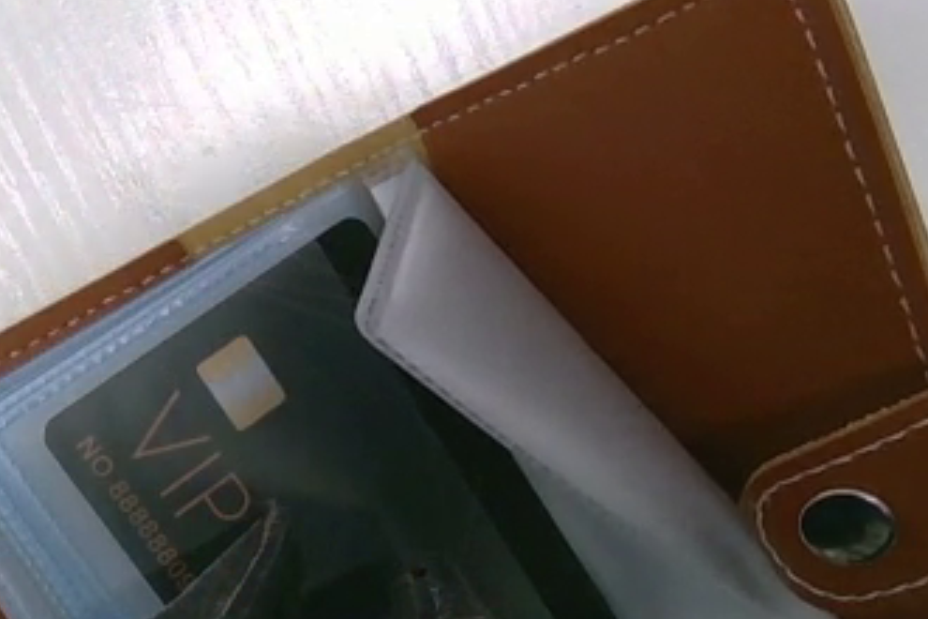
Compared with panning left, does panning the camera right carry less or more chance of the leather cover at [687, 173] blocking the middle of the view?
more

To move the black credit card at [268, 400] to the centre of the picture, should it be slid left or right?
right

